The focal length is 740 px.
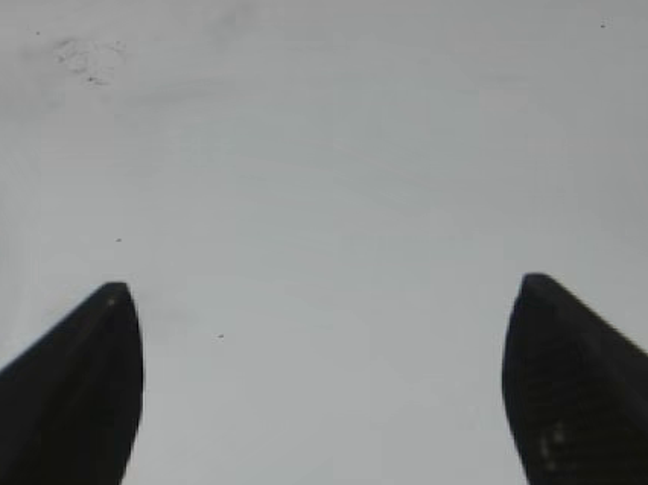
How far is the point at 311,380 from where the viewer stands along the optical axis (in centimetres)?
34.6

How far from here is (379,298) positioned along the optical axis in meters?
0.367

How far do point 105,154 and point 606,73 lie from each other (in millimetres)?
300

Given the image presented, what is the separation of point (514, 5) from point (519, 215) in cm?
17.2

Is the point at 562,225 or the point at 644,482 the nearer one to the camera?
the point at 644,482

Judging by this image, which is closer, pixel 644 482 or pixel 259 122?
pixel 644 482

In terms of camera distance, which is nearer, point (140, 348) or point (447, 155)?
point (140, 348)

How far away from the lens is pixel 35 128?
432 millimetres

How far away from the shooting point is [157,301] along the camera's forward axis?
1.211 feet

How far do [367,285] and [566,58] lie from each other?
205 mm

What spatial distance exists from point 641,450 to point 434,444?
0.259m

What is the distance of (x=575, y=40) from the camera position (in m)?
0.463

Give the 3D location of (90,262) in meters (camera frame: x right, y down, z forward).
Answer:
(-0.118, 0.010, 0.383)

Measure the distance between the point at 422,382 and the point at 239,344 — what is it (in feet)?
0.283

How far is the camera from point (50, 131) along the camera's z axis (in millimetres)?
432

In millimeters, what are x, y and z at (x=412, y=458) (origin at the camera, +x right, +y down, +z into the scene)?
(38, 91, 326)

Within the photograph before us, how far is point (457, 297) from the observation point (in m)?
0.366

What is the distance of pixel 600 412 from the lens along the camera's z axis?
88mm

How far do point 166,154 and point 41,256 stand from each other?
0.280ft

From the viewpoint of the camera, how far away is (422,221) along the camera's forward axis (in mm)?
391

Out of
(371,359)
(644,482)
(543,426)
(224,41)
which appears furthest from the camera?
(224,41)

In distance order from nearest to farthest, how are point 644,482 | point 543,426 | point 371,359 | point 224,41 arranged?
point 644,482
point 543,426
point 371,359
point 224,41

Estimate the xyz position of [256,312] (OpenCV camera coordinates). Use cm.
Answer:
(-3.3, 3.4, 36.5)
